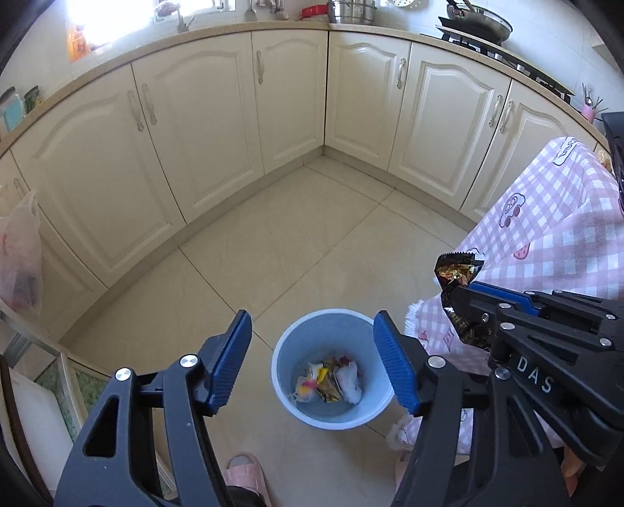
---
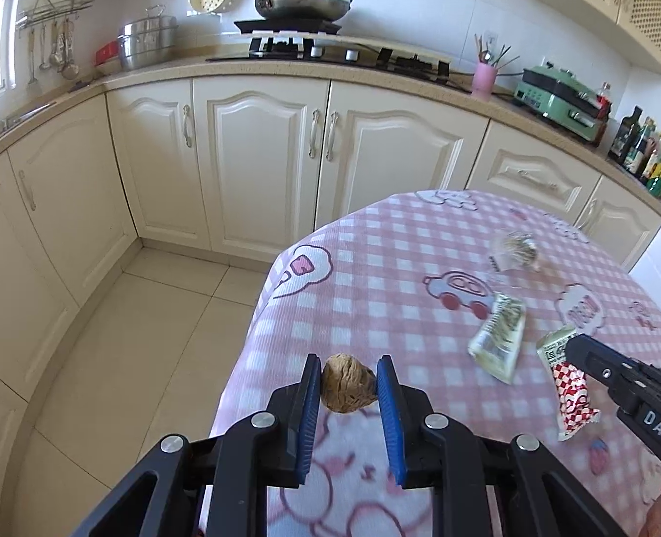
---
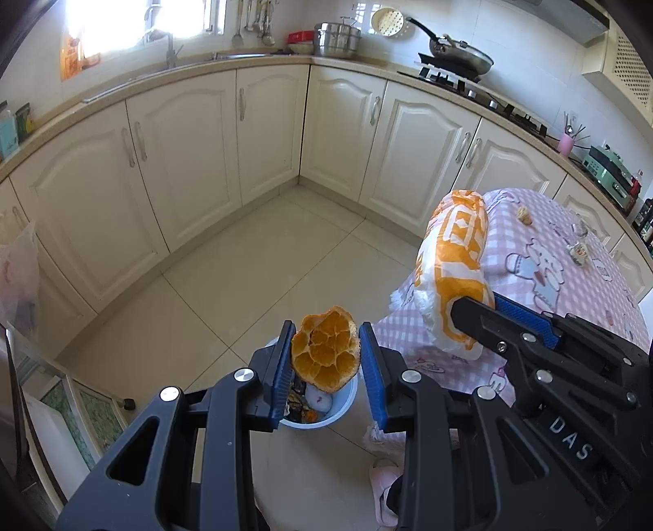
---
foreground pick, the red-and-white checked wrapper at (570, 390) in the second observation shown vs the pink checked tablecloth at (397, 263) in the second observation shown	red-and-white checked wrapper
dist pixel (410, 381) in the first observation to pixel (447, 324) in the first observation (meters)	0.26
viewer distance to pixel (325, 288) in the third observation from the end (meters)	0.80
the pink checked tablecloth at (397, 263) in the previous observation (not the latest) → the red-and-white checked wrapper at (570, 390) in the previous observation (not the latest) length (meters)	0.16
